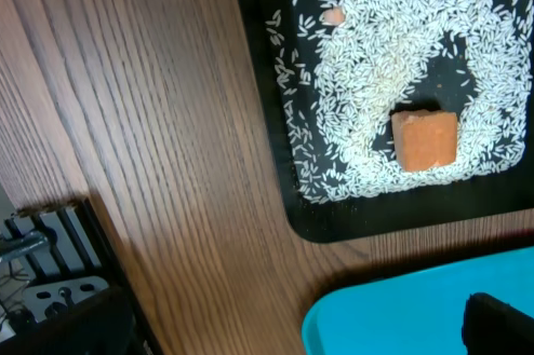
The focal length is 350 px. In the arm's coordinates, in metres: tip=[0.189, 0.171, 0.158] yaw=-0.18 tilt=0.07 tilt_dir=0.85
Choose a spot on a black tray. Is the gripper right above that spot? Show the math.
Black tray: at (521, 188)
Spot straight below the gripper: (289, 141)
Gap right in the image: about 0.174 m
Gap up in the image: about -0.034 m
Image right, in the arm's axes = (cos(yaw), sin(yaw)) = (cos(-0.18), sin(-0.18)) = (0.984, -0.179)
Image up, in the arm's axes = (-sin(yaw), cos(yaw)) = (0.179, 0.984)
Move = gap right * image right + gap up * image up = 0.174 * (0.984, -0.179) + (-0.034) * (0.179, 0.984) = (0.165, -0.065) m
Target = tip + move = (0.189, 0.171) + (0.165, -0.065) = (0.354, 0.106) m
Distance to move = sqrt(0.165^2 + (-0.065)^2) = 0.177 m
Lined up (within 0.02 m)? 0.177 >= 0.02, so no
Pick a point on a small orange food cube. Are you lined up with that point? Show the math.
Small orange food cube: at (425, 131)
Spot straight below the gripper: (289, 141)
Gap right in the image: about 0.085 m
Gap up in the image: about 0.014 m
Image right, in the arm's axes = (cos(yaw), sin(yaw)) = (cos(-0.18), sin(-0.18)) = (0.984, -0.179)
Image up, in the arm's axes = (-sin(yaw), cos(yaw)) = (0.179, 0.984)
Move = gap right * image right + gap up * image up = 0.085 * (0.984, -0.179) + 0.014 * (0.179, 0.984) = (0.086, -0.001) m
Target = tip + move = (0.189, 0.171) + (0.086, -0.001) = (0.275, 0.170) m
Distance to move = sqrt(0.086^2 + (-0.001)^2) = 0.086 m
Lined up (within 0.02 m)? 0.086 >= 0.02, so no
